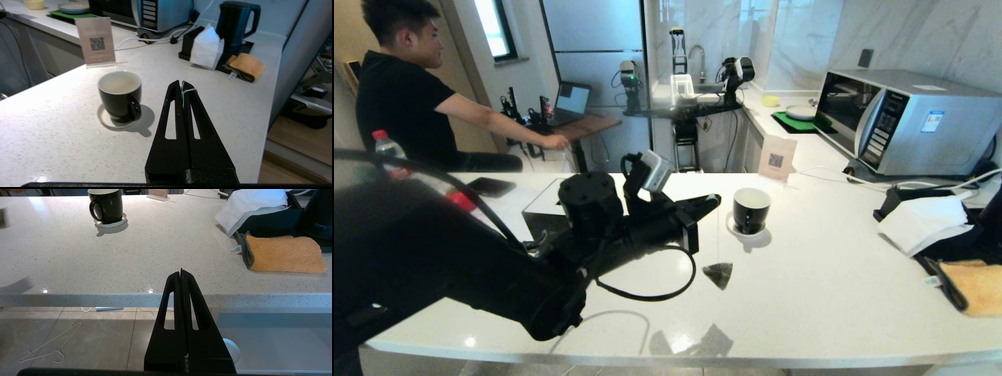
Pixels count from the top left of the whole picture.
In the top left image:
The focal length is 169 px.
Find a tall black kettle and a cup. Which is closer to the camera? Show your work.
Tall black kettle: at (235, 24), depth: about 68.1 cm
Cup: at (119, 95), depth: about 32.6 cm
Compare the depths: 32.6 < 68.1
Closer: cup
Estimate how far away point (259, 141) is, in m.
0.377
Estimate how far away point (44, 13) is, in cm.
105.0
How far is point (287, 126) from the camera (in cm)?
155.1
